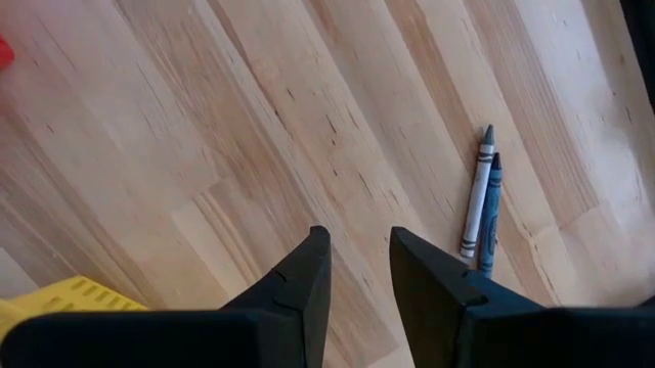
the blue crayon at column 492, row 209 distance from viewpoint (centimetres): 22.4
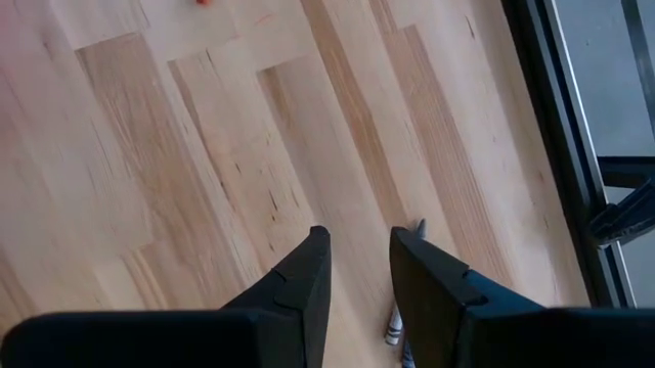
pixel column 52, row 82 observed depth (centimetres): 18.4
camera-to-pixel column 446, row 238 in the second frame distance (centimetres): 24.4
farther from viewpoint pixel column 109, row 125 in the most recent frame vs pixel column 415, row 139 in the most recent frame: pixel column 415, row 139 in the most recent frame
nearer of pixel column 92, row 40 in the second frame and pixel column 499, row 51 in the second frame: pixel column 92, row 40 in the second frame
